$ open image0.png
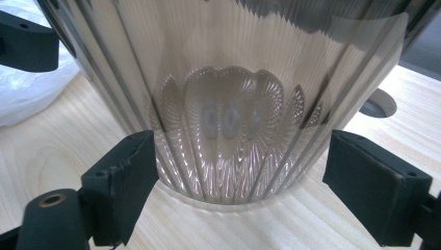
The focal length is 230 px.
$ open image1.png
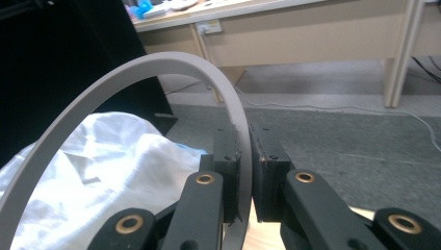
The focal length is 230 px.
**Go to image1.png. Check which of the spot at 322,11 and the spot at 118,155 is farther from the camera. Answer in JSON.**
{"answer": "spot at 322,11"}

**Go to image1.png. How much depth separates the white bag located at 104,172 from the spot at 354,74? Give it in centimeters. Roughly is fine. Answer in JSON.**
{"answer_cm": 142}

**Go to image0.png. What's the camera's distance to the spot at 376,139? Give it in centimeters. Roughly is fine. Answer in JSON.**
{"answer_cm": 20}

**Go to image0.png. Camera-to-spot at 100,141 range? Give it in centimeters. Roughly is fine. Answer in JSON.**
{"answer_cm": 20}

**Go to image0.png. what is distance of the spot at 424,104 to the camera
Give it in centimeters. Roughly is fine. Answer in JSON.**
{"answer_cm": 23}

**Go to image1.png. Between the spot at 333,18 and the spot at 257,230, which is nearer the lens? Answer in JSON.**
{"answer": "spot at 257,230"}

